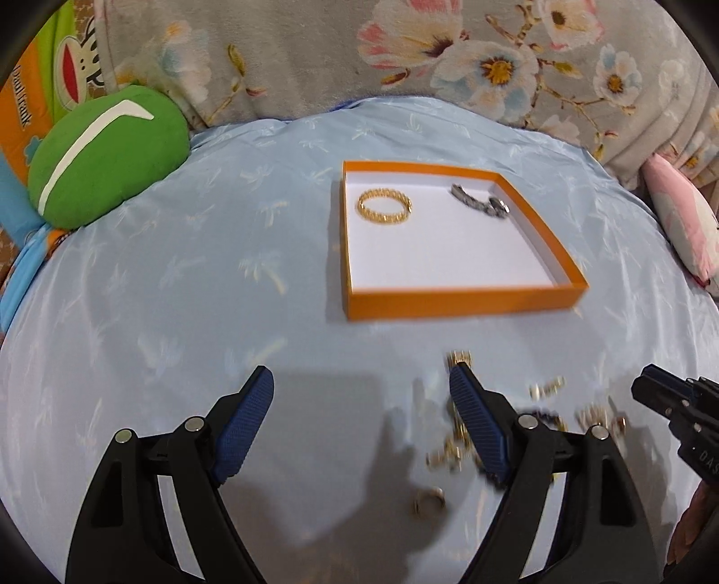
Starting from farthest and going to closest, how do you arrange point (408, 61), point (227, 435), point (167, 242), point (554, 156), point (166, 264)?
point (554, 156) > point (408, 61) > point (167, 242) > point (166, 264) > point (227, 435)

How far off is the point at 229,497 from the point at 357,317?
0.455 feet

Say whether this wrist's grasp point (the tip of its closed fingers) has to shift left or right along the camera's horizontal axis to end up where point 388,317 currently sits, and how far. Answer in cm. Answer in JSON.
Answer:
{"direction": "right", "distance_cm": 2.0}

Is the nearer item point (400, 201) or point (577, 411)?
point (577, 411)

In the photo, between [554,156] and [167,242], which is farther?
[554,156]

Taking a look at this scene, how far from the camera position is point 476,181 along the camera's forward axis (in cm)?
31.6

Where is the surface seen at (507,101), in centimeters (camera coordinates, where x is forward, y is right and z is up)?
(39.5, 29.5, 37.9)

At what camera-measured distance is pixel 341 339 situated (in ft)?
0.58

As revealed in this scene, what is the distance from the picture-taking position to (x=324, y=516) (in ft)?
0.34

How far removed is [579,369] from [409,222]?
0.687 ft

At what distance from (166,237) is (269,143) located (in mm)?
220

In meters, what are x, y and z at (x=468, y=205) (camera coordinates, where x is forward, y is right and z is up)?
(0.297, 0.128, 0.102)

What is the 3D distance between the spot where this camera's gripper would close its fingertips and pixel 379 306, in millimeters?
52

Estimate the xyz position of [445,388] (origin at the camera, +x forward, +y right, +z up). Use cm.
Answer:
(15.6, 5.2, -6.0)

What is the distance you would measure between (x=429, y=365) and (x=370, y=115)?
1.410ft

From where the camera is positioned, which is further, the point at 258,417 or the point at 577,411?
the point at 577,411

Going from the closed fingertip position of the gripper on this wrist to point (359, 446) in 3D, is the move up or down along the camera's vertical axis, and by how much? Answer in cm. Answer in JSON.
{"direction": "down", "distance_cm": 4.9}

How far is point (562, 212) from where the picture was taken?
1.028 ft

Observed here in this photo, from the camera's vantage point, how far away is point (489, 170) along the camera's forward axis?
14.37 inches

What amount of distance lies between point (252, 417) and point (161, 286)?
0.18 meters

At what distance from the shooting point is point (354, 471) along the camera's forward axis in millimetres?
123

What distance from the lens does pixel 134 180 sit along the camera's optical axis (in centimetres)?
31.4

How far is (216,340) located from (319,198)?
0.19m

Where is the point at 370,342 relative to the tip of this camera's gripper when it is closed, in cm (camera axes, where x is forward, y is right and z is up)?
(4.6, 0.7, 0.1)

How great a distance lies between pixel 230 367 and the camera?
0.16m

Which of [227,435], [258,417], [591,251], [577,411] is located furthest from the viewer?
[591,251]

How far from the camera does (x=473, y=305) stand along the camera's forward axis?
180mm
